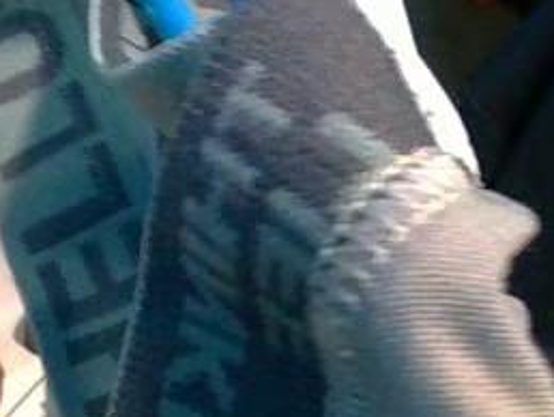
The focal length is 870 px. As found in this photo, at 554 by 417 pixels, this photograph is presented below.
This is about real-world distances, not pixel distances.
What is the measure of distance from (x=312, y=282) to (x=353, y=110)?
14mm

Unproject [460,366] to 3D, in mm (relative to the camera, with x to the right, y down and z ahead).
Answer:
(14, 12, 67)

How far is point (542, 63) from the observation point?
19.29 inches

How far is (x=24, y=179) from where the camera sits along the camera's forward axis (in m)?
0.132

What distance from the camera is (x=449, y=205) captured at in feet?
0.223

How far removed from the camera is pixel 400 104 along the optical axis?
71 mm

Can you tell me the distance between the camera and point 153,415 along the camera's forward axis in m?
0.086

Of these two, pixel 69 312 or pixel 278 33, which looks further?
pixel 69 312

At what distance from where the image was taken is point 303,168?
0.226ft

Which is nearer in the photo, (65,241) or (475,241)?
(475,241)

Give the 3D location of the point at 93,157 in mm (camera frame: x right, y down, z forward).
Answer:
(-28, -8, 130)

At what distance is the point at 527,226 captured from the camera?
71 mm

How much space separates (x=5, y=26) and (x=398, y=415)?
9.7 centimetres

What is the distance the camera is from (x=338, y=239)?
6.9 cm

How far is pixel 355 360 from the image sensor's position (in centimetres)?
7.0

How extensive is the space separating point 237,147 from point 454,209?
0.059 ft

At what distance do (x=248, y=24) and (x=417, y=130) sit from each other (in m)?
0.016

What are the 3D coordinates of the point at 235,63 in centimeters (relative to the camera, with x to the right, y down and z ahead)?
(-0.4, -1.2, 7.3)
